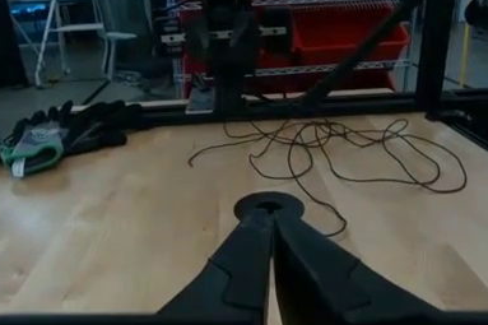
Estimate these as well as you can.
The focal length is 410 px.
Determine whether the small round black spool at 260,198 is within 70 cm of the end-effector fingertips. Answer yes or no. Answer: Yes
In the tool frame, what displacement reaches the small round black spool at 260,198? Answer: 1.4 cm to the right; 13.2 cm down; 29.5 cm forward
